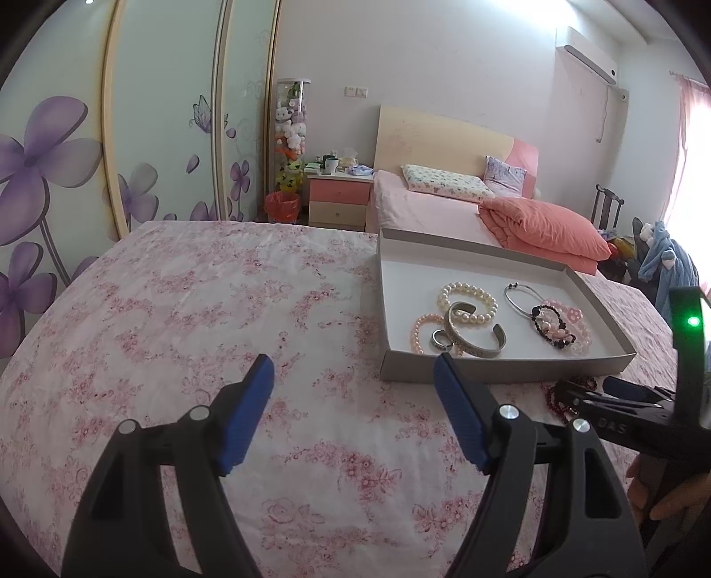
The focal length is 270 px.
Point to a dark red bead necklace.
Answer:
[553,402]

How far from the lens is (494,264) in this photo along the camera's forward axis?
0.355 m

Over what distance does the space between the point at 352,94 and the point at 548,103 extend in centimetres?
181.7

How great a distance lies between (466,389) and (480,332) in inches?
7.42

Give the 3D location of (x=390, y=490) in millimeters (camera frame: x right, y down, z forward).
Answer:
(21, 119, 130)

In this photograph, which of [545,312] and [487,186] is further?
[487,186]

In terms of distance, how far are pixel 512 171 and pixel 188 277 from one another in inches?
94.33

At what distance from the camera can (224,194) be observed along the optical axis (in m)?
1.358

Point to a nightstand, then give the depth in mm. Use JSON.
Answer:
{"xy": [340, 196], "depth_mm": 1870}

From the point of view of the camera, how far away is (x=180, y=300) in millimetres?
240

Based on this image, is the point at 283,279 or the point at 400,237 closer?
the point at 283,279

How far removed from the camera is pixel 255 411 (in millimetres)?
87

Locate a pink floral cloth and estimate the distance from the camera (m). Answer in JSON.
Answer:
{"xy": [200, 311], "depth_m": 0.232}

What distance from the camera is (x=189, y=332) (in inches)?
8.26

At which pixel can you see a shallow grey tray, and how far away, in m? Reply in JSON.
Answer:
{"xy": [489, 371], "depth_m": 0.187}

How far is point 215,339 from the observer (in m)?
0.209

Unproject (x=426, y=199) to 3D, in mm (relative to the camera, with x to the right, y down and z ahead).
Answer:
(443, -558, 1587)

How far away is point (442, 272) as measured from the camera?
0.333m

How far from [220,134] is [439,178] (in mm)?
1439

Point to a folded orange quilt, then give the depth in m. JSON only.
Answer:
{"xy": [542, 227], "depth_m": 1.032}

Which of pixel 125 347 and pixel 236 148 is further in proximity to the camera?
pixel 236 148

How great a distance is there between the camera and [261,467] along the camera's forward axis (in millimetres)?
132

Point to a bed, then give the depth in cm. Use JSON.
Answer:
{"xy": [445, 209], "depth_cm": 150.4}
